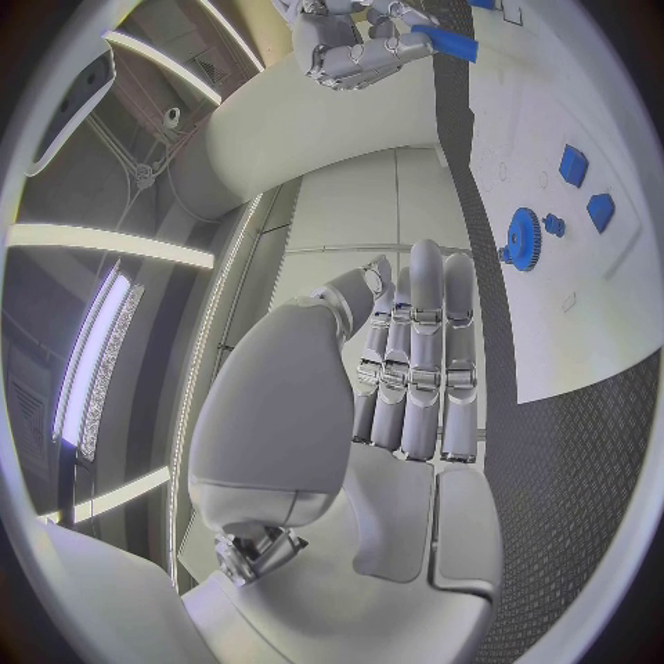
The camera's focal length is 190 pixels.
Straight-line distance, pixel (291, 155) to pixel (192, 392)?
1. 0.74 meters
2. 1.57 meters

2. 1.57 meters

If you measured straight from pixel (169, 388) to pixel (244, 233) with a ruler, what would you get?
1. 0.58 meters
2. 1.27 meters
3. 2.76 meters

2. 1.27 meters

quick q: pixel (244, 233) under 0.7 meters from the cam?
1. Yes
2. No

2. No

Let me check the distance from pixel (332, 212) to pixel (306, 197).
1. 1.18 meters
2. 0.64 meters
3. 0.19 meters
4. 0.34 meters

4. 0.34 meters

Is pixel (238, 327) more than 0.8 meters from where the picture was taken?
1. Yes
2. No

1. Yes

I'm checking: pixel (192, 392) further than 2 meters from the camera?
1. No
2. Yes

1. No

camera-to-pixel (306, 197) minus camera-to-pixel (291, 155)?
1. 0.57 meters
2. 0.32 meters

2. 0.32 meters

